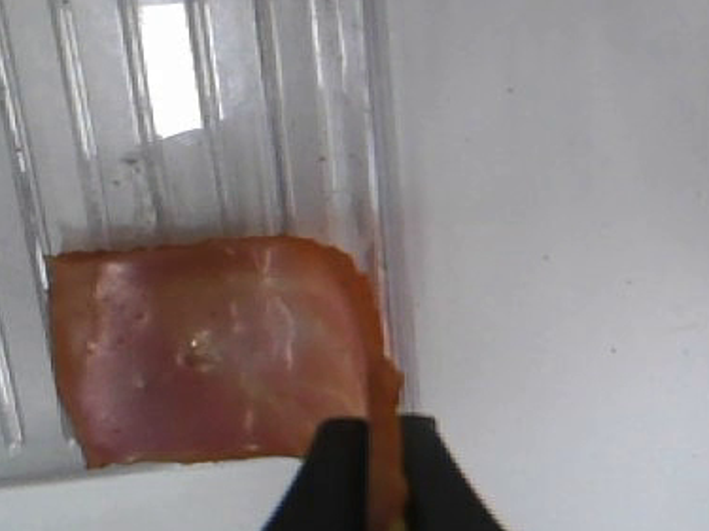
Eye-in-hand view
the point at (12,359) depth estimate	17.5 cm.
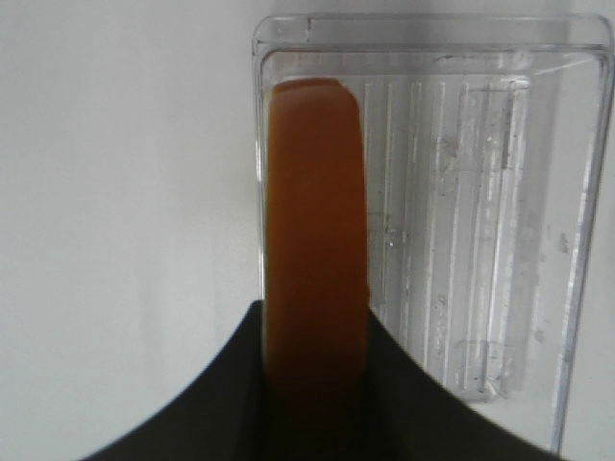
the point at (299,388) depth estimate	8.3 cm.
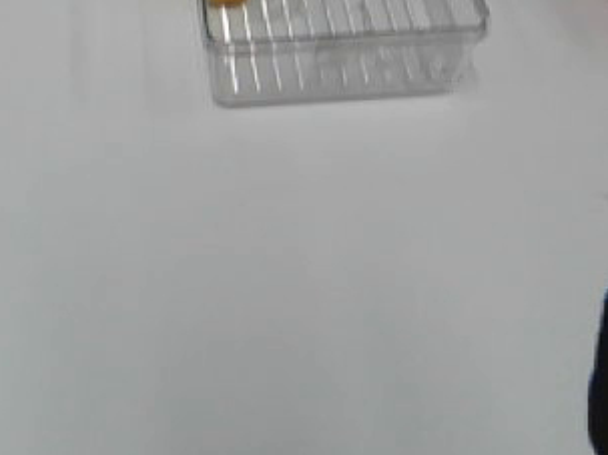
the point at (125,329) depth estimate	41.4 cm.
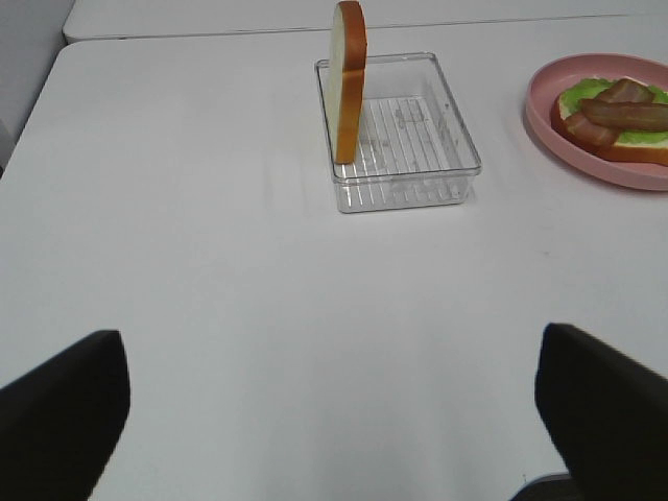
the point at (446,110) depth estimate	53.8 cm.
